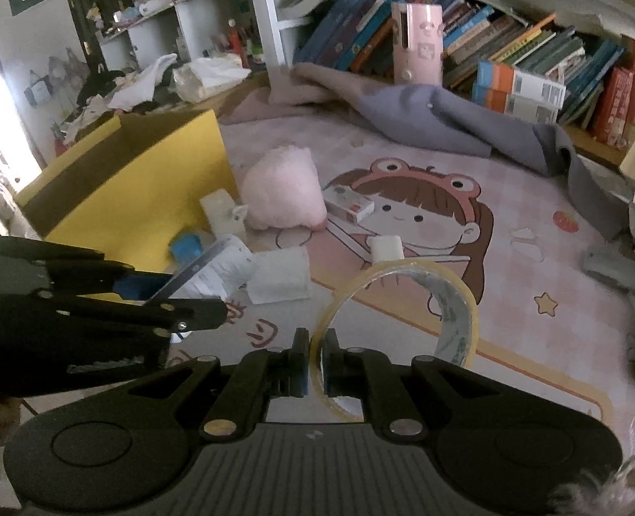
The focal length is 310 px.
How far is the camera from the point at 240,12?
0.81m

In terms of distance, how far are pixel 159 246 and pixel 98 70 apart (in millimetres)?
2538

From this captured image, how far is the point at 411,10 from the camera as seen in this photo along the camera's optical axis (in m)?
0.35

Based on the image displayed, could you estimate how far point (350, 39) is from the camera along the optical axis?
0.53m

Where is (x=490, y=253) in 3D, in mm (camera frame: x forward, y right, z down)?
(275, 168, -5)

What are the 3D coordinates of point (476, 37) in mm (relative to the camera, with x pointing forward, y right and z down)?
(383, 268, -369)

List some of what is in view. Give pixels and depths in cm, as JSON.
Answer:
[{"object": "pink plush", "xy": [284, 190], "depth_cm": 27.7}, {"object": "pink canister", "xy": [417, 43], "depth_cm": 38.8}, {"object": "bookshelf", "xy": [513, 45], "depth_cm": 34.9}, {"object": "box", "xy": [154, 190], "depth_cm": 27.0}, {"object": "grey blanket", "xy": [451, 117], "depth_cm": 38.9}]

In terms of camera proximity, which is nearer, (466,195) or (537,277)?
(537,277)

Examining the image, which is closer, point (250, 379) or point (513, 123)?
point (250, 379)

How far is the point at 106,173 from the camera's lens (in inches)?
16.16

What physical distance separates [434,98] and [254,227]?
316 mm

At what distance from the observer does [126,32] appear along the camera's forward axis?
102.1 centimetres

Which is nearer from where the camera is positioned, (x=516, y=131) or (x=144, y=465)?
(x=144, y=465)

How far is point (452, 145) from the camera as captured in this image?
0.39 meters

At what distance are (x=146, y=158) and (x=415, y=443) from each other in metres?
0.29

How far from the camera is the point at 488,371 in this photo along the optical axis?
7.90 inches

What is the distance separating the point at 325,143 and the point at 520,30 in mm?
393

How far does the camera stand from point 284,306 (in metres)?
0.27
